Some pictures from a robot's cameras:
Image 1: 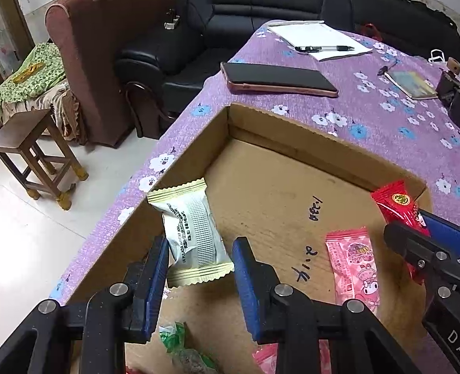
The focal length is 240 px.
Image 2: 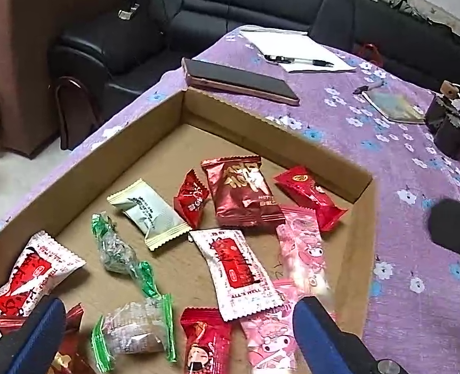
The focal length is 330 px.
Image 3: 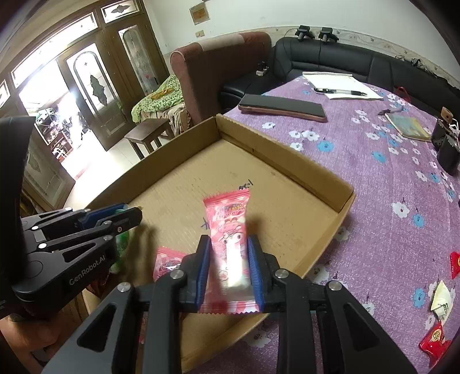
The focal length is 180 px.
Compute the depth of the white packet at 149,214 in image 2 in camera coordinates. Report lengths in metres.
0.212 m
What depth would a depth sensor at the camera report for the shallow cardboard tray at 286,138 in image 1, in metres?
0.208 m
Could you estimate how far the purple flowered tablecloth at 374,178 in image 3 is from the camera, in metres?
0.164 m
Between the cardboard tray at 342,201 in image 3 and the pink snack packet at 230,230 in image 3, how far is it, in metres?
0.107 m
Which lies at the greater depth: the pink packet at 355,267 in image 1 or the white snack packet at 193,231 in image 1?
the pink packet
